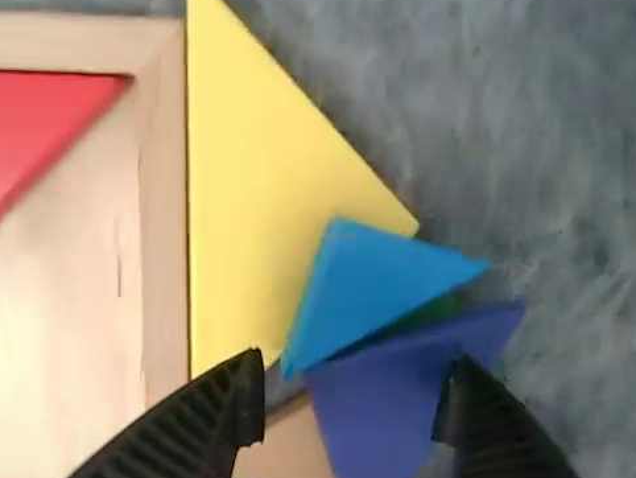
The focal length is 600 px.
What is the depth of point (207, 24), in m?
0.123
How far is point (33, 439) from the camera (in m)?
0.150
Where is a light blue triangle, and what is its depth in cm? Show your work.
Position in the image: (371, 288)
Edges: (333, 220), (388, 325)
Size in the image = sqrt((388 - 333)^2 + (325 - 220)^2) = 119 px
Actual size: about 2.6 cm
Depth = focal length * actual size / size in the image = 600 * 2.6 / 119 = 13.1 cm
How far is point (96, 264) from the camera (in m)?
0.138
